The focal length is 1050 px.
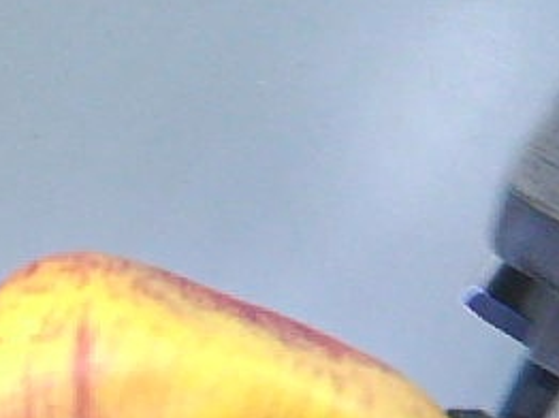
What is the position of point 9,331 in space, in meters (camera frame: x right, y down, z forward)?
(-0.026, 0.012, 0.099)

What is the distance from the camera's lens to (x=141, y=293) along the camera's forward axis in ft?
0.34

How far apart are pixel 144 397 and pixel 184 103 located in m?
1.20

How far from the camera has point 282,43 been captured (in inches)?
51.66

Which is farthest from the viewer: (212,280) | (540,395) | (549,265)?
(212,280)

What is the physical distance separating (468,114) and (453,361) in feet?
1.00

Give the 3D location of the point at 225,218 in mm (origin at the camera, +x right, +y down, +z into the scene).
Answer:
(-62, 11, 1201)

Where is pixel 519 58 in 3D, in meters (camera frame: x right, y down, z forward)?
(0.278, -0.177, 1.289)

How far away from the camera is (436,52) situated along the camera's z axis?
4.261 ft

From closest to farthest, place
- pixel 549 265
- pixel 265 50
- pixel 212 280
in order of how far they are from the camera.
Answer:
pixel 549 265
pixel 212 280
pixel 265 50

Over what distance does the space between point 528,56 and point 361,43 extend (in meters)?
0.19

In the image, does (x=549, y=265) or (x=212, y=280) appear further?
(x=212, y=280)

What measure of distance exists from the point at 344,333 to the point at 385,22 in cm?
41.2

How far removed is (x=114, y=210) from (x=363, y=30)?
382 millimetres

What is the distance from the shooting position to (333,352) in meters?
0.10

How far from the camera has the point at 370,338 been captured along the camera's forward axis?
44.59 inches

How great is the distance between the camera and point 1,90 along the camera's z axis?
50.88 inches

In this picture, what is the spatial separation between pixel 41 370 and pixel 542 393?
1.212 feet

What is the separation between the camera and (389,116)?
1.26 m

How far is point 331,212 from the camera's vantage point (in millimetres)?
1200

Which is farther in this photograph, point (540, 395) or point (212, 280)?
point (212, 280)

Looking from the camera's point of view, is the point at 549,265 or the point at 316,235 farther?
the point at 316,235

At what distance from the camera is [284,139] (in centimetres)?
124.8
